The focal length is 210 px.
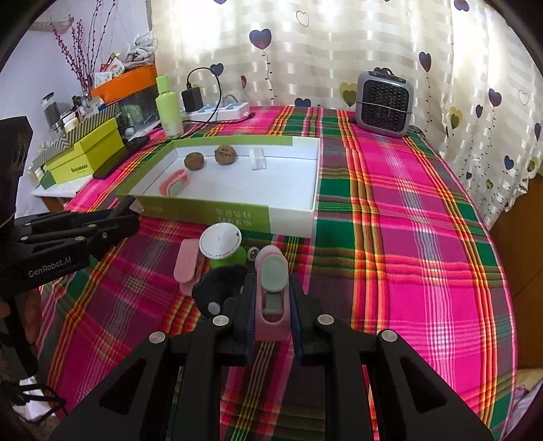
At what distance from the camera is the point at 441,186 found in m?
0.235

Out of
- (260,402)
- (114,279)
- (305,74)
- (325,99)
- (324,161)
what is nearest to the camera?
(260,402)

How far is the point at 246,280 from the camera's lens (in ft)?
0.355

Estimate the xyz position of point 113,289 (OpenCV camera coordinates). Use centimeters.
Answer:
(-15.8, 6.2, 16.1)

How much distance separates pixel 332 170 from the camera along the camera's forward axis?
26.4 cm

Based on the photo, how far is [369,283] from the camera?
152 millimetres

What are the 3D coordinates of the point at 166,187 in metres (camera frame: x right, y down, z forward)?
(-0.136, -0.053, 0.247)

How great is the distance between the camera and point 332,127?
38.0 centimetres

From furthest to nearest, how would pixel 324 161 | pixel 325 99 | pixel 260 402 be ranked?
1. pixel 325 99
2. pixel 324 161
3. pixel 260 402

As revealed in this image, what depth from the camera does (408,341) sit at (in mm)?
113

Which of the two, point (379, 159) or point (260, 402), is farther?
point (379, 159)

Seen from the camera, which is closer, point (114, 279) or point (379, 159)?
point (114, 279)

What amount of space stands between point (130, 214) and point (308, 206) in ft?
0.572

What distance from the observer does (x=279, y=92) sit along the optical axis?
0.504 m

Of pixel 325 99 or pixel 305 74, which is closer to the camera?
pixel 305 74

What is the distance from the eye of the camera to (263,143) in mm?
278

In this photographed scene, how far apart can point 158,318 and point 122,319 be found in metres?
0.041

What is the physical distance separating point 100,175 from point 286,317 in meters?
0.464

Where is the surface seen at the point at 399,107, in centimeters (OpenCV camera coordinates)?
(24.8, -23.0, 29.2)

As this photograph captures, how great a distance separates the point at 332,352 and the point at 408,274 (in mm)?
135

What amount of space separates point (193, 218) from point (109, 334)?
14.8 cm

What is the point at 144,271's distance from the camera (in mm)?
176

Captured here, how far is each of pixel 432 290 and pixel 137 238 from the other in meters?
0.306
